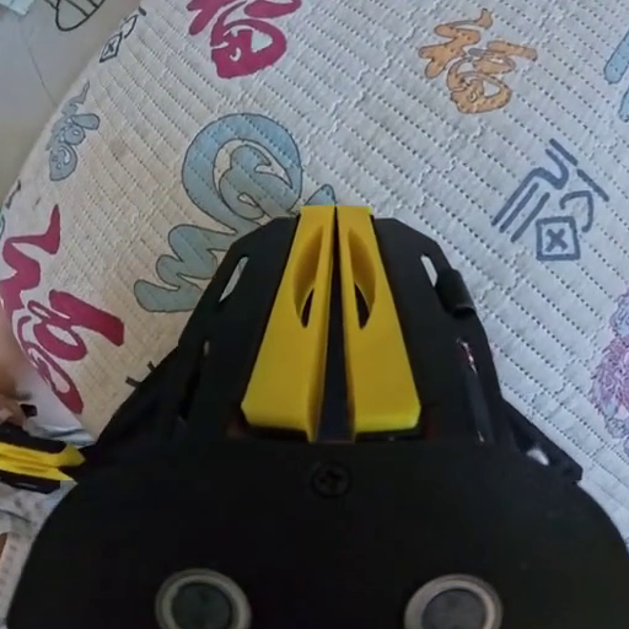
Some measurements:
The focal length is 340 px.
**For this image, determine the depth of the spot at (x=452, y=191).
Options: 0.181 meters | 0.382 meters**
0.181 meters

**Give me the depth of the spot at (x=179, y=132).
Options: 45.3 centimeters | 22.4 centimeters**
22.4 centimeters

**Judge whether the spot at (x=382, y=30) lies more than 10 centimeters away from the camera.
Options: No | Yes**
Yes

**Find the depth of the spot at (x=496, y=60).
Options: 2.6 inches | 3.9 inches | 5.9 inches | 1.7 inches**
5.9 inches

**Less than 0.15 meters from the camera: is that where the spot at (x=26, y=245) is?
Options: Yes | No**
No

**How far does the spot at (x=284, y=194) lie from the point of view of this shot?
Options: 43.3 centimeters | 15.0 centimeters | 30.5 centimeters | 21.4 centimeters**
21.4 centimeters

